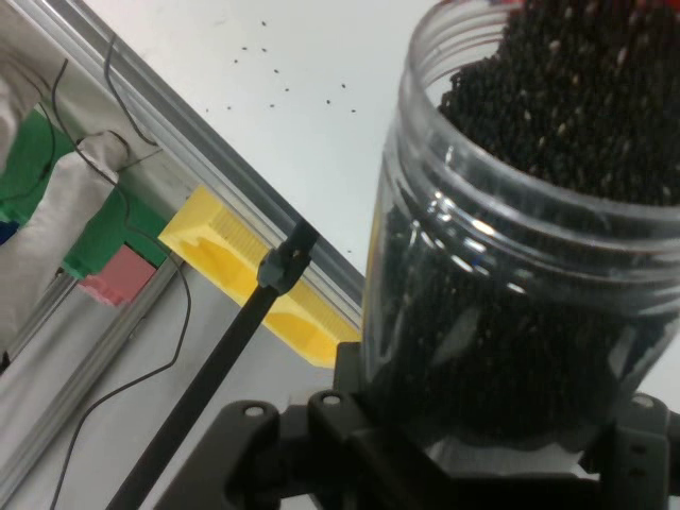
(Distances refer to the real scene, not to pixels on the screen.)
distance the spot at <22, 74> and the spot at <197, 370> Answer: My estimate is 3 ft.
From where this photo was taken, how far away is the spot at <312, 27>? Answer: Close to 1 ft.
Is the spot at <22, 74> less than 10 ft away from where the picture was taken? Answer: Yes.
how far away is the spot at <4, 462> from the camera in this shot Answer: I'd say 6 ft.
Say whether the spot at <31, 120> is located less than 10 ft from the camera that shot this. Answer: Yes.
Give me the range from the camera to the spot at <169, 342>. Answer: Roughly 6 ft.
